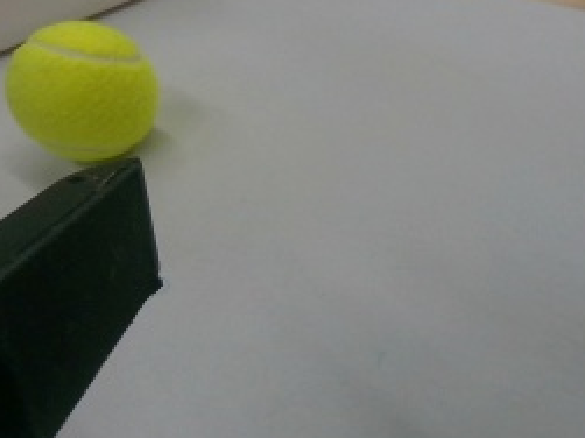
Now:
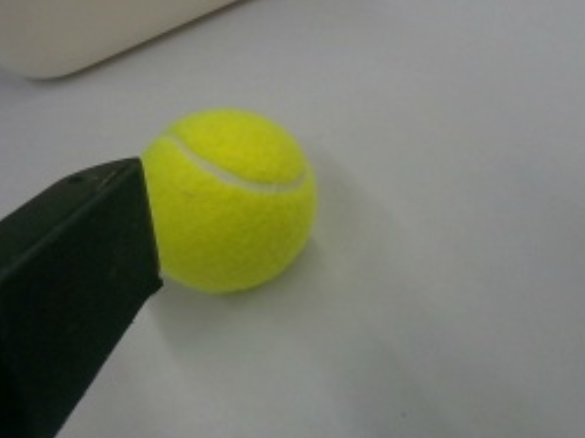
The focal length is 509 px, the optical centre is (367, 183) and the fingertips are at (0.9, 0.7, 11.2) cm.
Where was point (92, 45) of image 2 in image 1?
out of view
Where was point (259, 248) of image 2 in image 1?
[110, 103]
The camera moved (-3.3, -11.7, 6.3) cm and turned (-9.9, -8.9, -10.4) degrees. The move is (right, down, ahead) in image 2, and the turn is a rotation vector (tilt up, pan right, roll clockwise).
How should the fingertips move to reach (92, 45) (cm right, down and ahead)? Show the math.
Match in image 1: out of view, so can't triangulate
Depth by eye ≈ 27.8 cm
Right of the camera ≈ -15.2 cm
Down from the camera ≈ -7.6 cm
From the fingertips = (right, down, depth) - fingertips = (-15.2, -7.6, 27.8) - (0.9, 0.7, 11.2) = (-16.1, -8.3, 16.6) cm
Is that point where the fingertips would close? no
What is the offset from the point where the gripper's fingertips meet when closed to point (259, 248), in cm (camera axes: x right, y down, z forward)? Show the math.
Match in image 1: (110, 103)
Lens distortion: small
Without the rotation = (110, 103) rotated by (9.9, 8.9, 10.4) degrees = (218, -21)
Disparity in y = -21 - 248 = -269 px
Pixels from centre = -21 - 183 = -204 px
Depth = (focal length * move down - pixels from centre * move ahead) / disparity = (509 * (-11.7) - (-204) * 6.3) / (-269) = (-5955.3 - (-1285.2)) / (-269) = -4670.1 / (-269) = 17.4 cm
Right of the camera = (x - centre x) * depth / focal length = (259 - 367) * 17.4 / 509 = -3.7 cm
Down from the camera = (y - centre y) * depth / focal length = (248 - 183) * 17.4 / 509 = 2.2 cm
From the fingertips = (right, down, depth) - fingertips = (-3.7, 2.2, 17.4) - (0.9, 0.7, 11.2) = (-4.6, 1.5, 6.2) cm
Is that point where the fingertips would close? no
